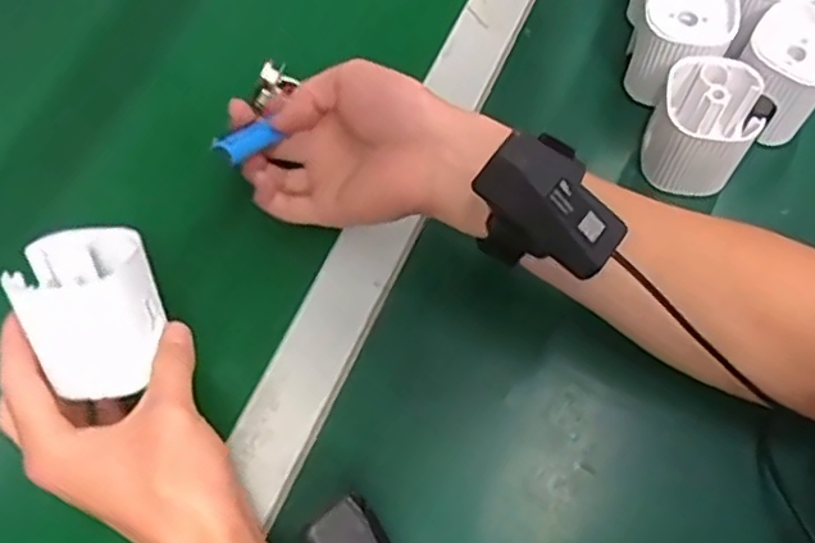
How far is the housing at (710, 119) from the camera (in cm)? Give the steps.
Edges: (702, 57), (702, 198)
Physical size ≈ 8.4 cm
Apparent size = 198 - 57 = 141 px
Focal length ≈ 740 px
Distance from the camera = focal length · physical size / apparent size = 740 · 8.4 / 141 = 44.1 cm
